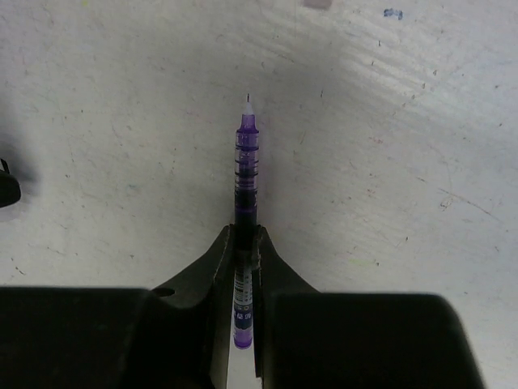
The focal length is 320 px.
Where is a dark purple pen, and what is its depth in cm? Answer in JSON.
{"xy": [247, 135], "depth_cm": 12.8}
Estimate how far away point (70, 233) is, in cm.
16.7
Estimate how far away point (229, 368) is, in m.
0.185
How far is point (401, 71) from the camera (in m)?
0.118
